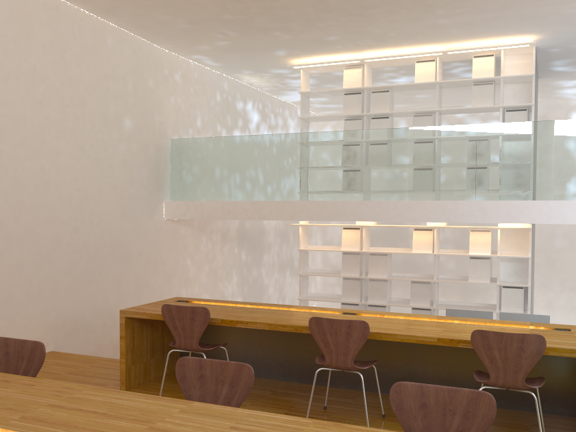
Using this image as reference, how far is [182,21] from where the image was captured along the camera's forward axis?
21.4 ft

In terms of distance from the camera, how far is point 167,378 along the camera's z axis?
4813 mm

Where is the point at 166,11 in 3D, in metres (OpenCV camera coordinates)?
(-1.23, -2.08, 6.24)

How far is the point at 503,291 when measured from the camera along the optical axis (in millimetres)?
7129

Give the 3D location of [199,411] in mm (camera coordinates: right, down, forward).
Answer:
(-327, 723, 2230)

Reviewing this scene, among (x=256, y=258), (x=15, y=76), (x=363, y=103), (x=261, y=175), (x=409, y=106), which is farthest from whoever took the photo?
(x=409, y=106)

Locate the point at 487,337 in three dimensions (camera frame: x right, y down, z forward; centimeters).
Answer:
(110, 67, 333)

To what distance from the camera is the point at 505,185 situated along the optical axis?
6.01 metres

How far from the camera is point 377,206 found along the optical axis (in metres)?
6.40

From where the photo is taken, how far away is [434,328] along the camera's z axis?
12.6 feet

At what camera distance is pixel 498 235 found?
7066 millimetres

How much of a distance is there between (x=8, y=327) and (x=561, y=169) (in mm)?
5283

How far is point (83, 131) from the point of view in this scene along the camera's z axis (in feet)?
20.2

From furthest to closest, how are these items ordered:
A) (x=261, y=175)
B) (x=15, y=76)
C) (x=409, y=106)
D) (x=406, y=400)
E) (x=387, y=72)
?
(x=409, y=106) → (x=387, y=72) → (x=261, y=175) → (x=15, y=76) → (x=406, y=400)

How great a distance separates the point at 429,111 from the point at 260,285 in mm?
4134

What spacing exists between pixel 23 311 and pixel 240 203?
2625mm

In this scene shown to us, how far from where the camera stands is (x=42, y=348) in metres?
2.96

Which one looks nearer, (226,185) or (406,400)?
(406,400)

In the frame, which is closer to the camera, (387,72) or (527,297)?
(527,297)

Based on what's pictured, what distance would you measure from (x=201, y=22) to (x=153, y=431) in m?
5.33

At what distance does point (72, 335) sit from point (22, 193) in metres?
1.52

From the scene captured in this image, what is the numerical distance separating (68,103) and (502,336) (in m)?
4.60

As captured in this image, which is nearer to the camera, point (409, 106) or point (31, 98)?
point (31, 98)
